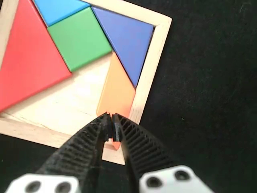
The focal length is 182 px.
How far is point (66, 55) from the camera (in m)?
0.139
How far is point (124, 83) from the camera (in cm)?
14.4
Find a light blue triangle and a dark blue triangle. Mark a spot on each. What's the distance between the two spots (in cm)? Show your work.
Light blue triangle: at (60, 9), depth ≈ 13.7 cm
Dark blue triangle: at (126, 38), depth ≈ 14.1 cm
Gap across the image ≈ 5.3 cm
Depth gap = 14.1 − 13.7 = 0.4 cm
Distance = √(gap across the image² + depth gap²) = √(5.3² + 0.4²) = 5.3 cm
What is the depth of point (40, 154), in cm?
15.0
